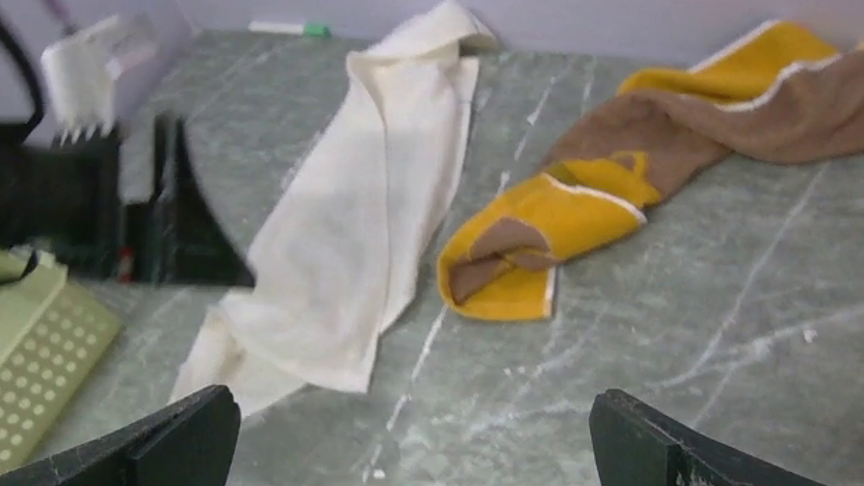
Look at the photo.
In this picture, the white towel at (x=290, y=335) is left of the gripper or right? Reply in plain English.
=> Left, I think.
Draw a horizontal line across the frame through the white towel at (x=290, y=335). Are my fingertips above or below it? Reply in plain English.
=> In the frame, the fingertips are below the white towel at (x=290, y=335).
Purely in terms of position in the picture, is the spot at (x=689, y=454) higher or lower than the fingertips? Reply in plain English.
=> The spot at (x=689, y=454) is lower in the picture.
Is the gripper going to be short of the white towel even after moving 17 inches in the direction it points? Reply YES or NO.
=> NO
